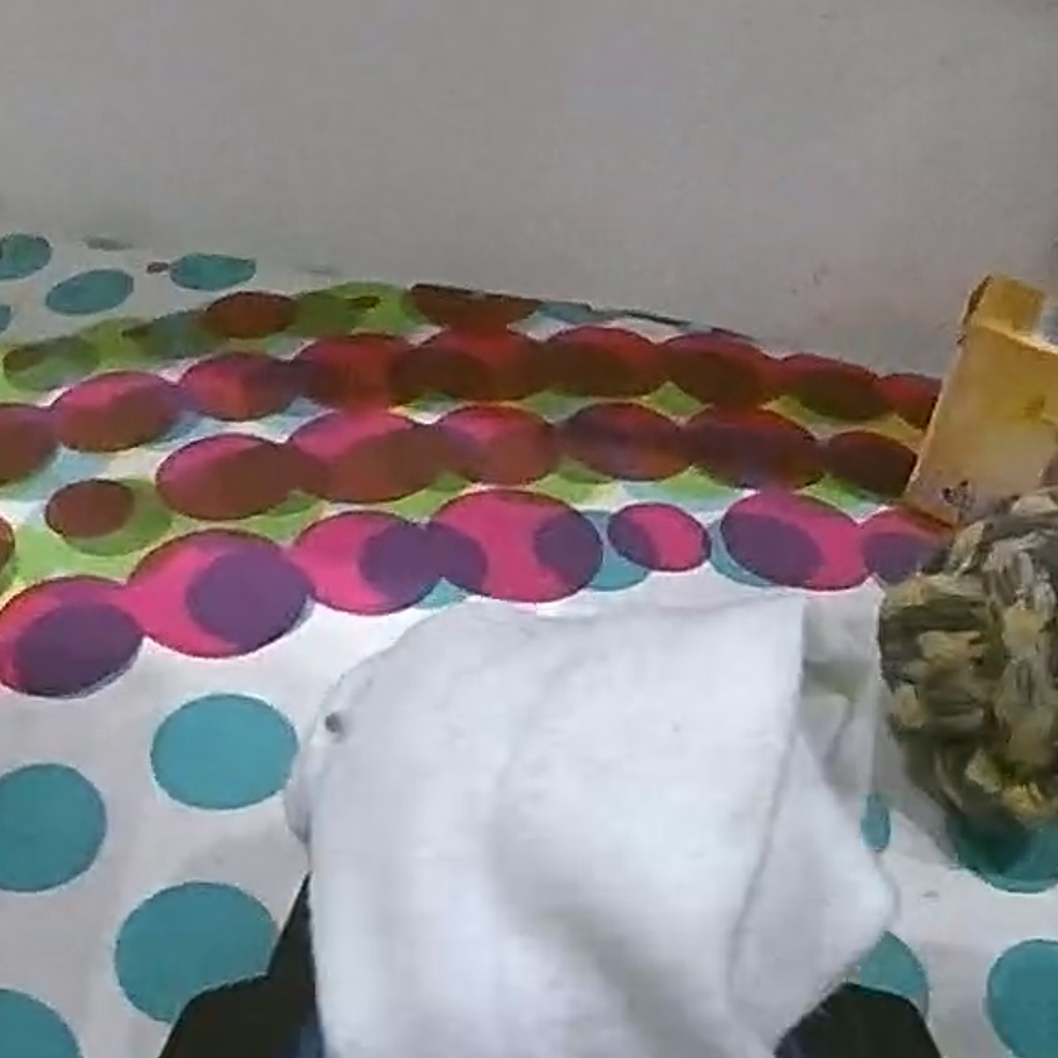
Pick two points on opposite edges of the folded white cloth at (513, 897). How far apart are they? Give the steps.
Actual span ≈ 5.0 cm
Endpoints: (310, 910), (886, 874)
Span in pixels = √((886 − 310)² + (910 − 874)²) = 577 px
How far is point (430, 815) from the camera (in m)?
0.094
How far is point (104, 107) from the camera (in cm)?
28.9
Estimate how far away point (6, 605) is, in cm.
19.9
